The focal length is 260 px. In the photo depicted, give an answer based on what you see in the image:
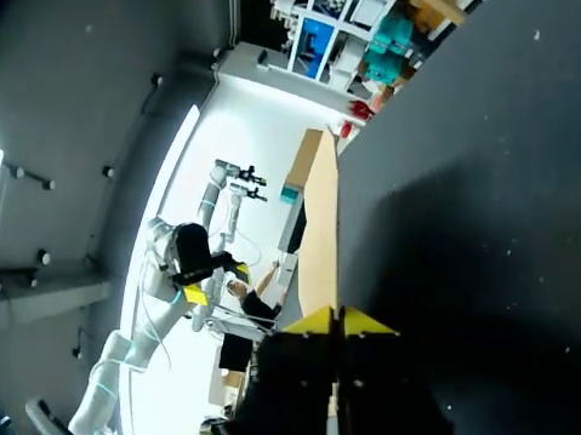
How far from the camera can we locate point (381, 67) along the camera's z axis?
6.720ft

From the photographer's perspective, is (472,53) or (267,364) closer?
(267,364)

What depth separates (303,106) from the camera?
3.43m

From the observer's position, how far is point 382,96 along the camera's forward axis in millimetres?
2646

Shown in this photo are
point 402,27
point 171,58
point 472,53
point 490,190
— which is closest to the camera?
point 490,190

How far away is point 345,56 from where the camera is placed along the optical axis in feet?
8.02

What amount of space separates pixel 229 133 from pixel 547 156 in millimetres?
3611

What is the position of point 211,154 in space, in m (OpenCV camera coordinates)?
(-1.108, -0.846, 3.316)

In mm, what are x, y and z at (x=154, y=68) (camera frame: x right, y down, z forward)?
(-1961, -1956, 2670)

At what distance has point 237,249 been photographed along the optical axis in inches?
126.58

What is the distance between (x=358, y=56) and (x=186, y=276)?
2.89m

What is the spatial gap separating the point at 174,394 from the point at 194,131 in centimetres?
386.9

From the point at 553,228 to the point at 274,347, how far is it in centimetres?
13.2

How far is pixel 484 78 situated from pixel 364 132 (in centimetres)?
40.4

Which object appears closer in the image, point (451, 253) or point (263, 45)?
point (451, 253)

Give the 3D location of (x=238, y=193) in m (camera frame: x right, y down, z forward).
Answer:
(-0.490, -0.221, 2.332)

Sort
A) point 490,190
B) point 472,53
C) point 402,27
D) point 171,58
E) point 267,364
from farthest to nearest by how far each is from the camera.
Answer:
point 171,58
point 402,27
point 472,53
point 490,190
point 267,364

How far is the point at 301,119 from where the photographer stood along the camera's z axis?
3.47 meters

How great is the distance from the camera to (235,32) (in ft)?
9.76

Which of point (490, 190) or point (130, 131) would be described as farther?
point (130, 131)

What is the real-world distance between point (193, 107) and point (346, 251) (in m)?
3.29

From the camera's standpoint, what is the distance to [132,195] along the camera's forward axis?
298.6 cm

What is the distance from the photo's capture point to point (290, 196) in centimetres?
232.1
